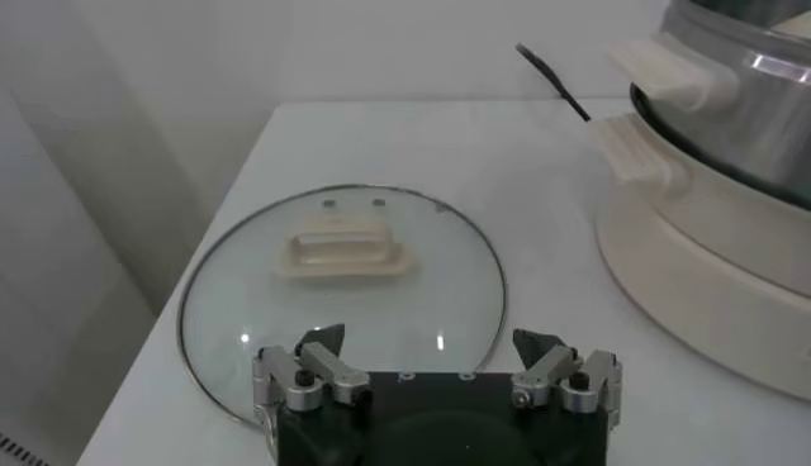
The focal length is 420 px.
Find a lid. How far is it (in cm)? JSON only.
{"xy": [368, 257], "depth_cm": 34.5}
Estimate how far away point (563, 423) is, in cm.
13.6
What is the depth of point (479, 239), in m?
0.407
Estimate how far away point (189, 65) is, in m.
0.602
